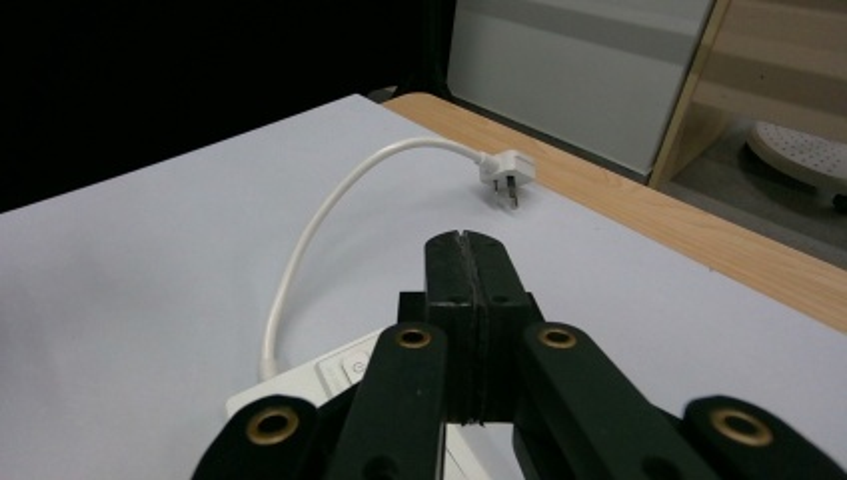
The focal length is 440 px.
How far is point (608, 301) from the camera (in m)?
0.27
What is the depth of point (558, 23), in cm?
133.8
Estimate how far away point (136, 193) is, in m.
0.37
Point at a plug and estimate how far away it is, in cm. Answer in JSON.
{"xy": [506, 169], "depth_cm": 32.3}
